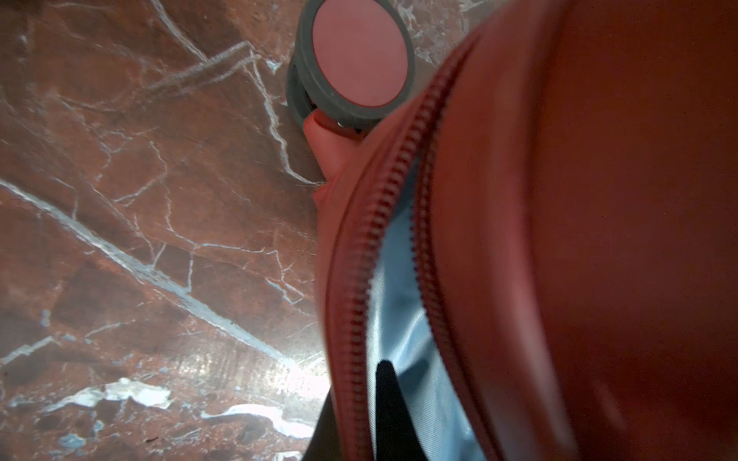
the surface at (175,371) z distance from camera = 148 mm.
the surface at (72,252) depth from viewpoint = 130 mm.
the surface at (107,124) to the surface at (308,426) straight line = 199 mm.
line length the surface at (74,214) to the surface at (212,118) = 81 mm.
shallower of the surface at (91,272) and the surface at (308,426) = The surface at (91,272).
